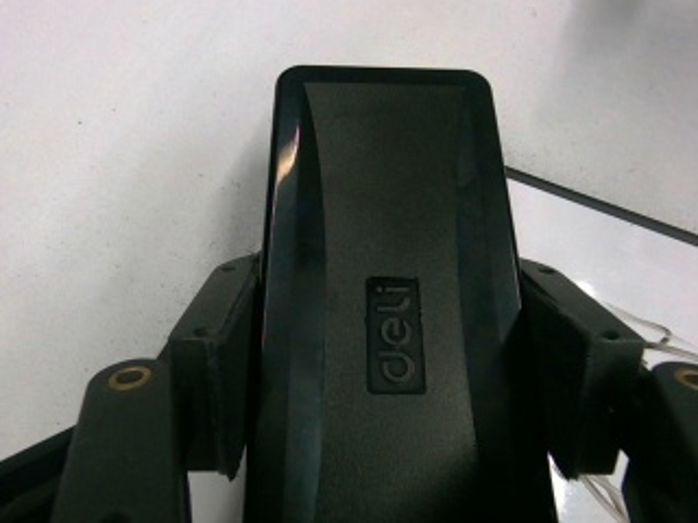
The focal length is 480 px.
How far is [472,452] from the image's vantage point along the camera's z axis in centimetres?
7.0

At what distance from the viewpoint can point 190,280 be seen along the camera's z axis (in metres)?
0.121

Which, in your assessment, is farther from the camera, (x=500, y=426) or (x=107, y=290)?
(x=107, y=290)

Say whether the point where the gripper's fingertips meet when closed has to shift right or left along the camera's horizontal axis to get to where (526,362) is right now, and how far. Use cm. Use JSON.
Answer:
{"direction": "right", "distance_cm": 2.1}

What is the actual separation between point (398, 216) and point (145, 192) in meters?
0.081

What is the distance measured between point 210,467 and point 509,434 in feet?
0.144

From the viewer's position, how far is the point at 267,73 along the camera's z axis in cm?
15.0

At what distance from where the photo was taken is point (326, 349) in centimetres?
7.4

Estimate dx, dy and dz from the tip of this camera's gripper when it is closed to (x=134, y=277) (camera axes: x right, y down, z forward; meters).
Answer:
(-0.063, -0.003, 0.007)

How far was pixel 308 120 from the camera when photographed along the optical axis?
0.301 ft

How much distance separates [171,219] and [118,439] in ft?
0.290

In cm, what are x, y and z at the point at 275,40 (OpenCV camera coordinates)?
(-2.4, -7.3, 15.6)

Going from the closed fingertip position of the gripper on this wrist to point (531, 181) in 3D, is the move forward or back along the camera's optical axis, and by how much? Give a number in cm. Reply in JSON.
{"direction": "forward", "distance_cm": 2.0}

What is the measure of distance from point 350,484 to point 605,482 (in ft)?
0.202

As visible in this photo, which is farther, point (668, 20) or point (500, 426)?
point (668, 20)

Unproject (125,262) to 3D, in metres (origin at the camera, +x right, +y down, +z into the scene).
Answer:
(-0.059, 0.000, 0.123)

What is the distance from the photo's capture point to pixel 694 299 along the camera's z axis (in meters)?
0.119

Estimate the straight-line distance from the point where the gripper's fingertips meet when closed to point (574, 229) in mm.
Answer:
56

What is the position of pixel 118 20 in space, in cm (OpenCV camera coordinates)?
(-7.8, -8.1, 15.7)

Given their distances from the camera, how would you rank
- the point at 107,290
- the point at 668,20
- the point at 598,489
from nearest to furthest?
the point at 598,489 < the point at 107,290 < the point at 668,20

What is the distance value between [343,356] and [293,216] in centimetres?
2.6

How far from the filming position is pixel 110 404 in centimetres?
5.4

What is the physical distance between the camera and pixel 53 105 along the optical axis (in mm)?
142

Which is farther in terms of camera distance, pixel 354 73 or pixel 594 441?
pixel 354 73

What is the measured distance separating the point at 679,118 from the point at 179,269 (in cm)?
15.7

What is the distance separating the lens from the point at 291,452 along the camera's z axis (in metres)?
0.067

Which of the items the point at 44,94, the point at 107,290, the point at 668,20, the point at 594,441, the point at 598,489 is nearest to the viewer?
the point at 594,441
